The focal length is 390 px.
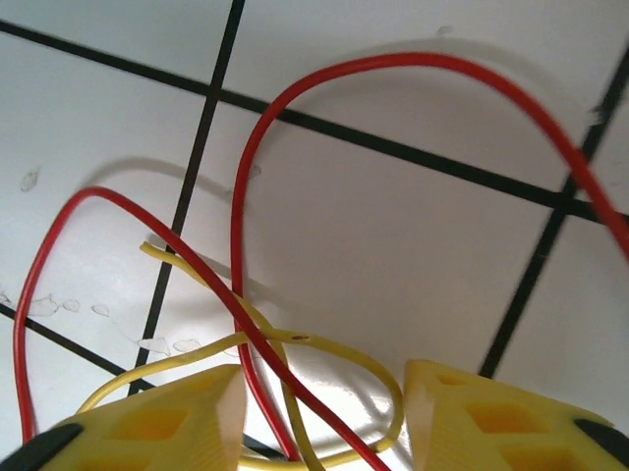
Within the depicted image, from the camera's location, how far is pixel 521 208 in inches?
3.78

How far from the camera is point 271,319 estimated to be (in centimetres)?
11.7

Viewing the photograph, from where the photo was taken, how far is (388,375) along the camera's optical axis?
4.24 inches

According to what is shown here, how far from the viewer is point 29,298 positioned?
14.2 cm

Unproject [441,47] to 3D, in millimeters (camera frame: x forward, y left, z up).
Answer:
(97, -32, 48)

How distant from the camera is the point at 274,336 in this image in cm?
11.1

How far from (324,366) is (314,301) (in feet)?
0.064

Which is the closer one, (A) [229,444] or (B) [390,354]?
(A) [229,444]

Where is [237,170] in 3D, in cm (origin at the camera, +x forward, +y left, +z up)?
(11.5, 2.3, 2.1)

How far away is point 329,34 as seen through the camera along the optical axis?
4.11 inches

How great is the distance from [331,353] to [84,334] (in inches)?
3.60

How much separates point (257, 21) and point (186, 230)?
6.5cm

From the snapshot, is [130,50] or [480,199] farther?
[130,50]

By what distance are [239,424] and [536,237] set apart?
3.26 inches

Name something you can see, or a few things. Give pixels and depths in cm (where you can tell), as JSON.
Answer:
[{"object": "red cable", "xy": [234, 246]}, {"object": "tiled table", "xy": [393, 226], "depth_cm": 10.5}, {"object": "yellow cable", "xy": [335, 346]}]

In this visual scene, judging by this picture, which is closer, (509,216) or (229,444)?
(229,444)

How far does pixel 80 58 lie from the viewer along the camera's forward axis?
0.417 ft

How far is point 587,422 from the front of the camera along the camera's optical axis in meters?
0.062
